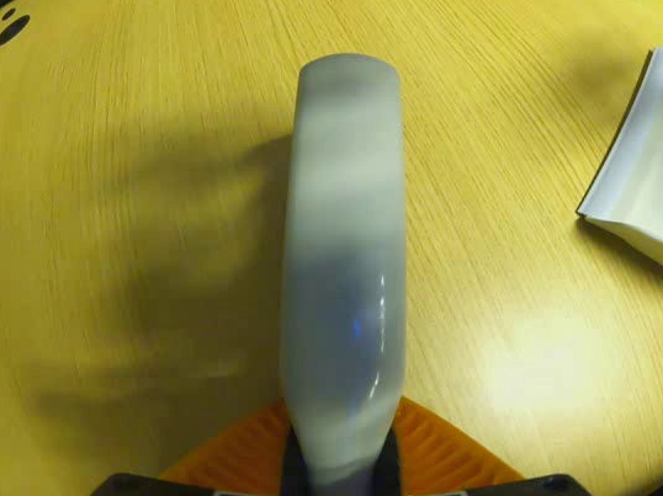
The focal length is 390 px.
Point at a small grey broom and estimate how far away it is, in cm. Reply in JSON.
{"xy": [344, 260], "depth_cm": 10.0}
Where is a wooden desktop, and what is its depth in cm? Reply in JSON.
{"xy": [102, 235], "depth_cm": 15.9}
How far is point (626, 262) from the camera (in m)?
0.139
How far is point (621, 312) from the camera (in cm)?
13.3
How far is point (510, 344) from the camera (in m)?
0.134
